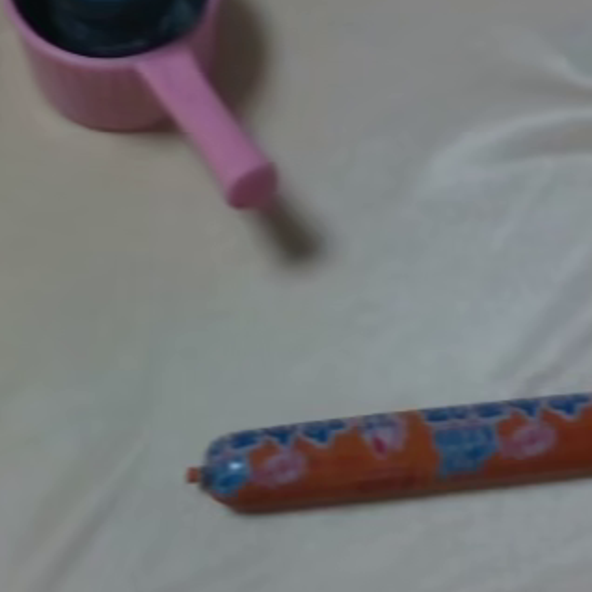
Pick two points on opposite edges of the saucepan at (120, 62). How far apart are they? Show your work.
True size ≈ 7.5 cm
Edges: (38, 84), (214, 37)
Apparent size = √((214 - 38)² + (84 - 37)²) = 182 px
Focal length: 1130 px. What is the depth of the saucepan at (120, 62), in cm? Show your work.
Distance = focal length · true size / apparent size = 1130 · 7.5 / 182 = 46.6 cm
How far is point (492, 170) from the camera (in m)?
0.470
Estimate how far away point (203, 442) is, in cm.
43.2
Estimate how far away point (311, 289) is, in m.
0.453
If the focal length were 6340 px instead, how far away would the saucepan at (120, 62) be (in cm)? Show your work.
Distance = focal length · true size / apparent size = 6340 · 7.5 / 182 = 261.3 cm
